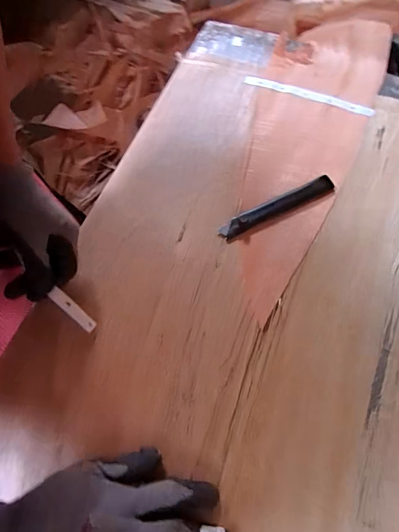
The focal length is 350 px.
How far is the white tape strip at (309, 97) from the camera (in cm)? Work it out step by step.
Edge pixels: (245, 77), (374, 113)
Physical size across the view ~ 18.4 cm
Size in pixels = sqrt((374 - 245)**2 + (113 - 77)**2) = 134 px
Depth = focal length * physical size / size in pixels = 350 * 18.4 / 134 = 48.1 cm
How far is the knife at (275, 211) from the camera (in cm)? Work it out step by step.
Edge pixels: (218, 236), (332, 181)
Physical size across the view ~ 15.2 cm
Size in pixels = sqrt((332 - 218)**2 + (236 - 181)**2) = 127 px
Depth = focal length * physical size / size in pixels = 350 * 15.2 / 127 = 41.9 cm
